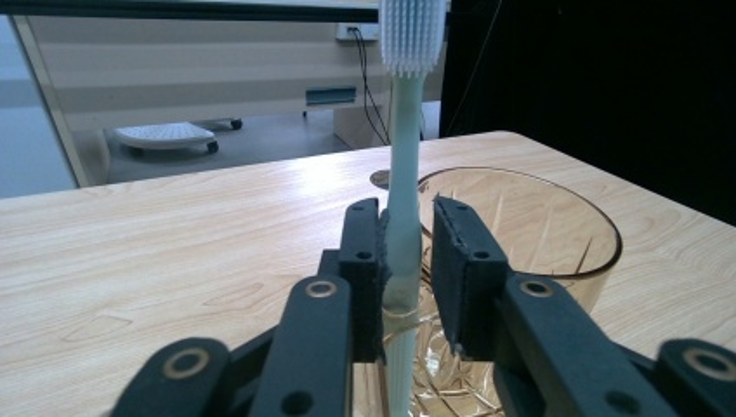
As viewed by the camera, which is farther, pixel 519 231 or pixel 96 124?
pixel 96 124

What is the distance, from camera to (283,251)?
275 millimetres

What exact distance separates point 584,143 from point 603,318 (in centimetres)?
116.7

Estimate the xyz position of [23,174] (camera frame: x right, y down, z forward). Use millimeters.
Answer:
(-1043, -103, 1131)

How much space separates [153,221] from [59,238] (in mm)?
61

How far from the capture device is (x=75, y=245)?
266mm

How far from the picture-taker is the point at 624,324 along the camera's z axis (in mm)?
231

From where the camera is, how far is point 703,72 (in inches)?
35.74

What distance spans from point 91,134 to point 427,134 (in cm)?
134.4

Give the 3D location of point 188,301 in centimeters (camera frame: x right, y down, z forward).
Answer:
(-10.9, 5.6, 22.7)

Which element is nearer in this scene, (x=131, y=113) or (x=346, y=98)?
(x=131, y=113)

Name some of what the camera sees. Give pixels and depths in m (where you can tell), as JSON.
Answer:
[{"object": "pale green toothbrush", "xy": [403, 174], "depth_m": 0.094}, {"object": "amber cut-glass tumbler", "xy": [530, 235]}]

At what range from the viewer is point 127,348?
196 mm

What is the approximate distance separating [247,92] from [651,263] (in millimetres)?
1329

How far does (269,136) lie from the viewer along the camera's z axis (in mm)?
2055

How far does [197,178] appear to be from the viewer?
0.365 metres

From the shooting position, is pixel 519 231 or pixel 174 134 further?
pixel 174 134

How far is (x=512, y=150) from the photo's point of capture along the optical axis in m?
0.481
